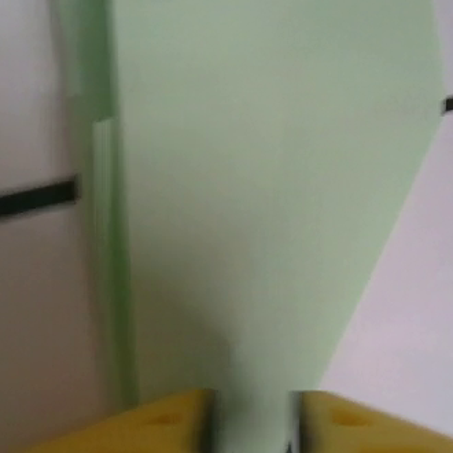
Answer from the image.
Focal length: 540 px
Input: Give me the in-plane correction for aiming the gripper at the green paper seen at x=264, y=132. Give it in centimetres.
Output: Right by 0.2 cm, then up by 3.9 cm
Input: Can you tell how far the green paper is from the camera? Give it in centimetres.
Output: 10.8 cm
